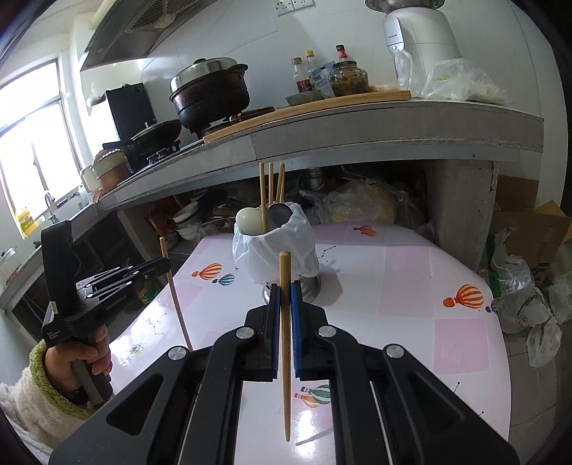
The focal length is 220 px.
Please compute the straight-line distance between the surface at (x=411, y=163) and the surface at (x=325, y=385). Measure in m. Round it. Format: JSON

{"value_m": 0.77}

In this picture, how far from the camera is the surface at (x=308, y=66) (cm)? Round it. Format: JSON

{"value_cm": 67}

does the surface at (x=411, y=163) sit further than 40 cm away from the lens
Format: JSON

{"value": true}

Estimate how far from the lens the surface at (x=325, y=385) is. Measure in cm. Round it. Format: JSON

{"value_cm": 25}

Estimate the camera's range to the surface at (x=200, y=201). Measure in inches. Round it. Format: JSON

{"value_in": 44}

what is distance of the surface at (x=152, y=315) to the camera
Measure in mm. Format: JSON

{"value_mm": 465}

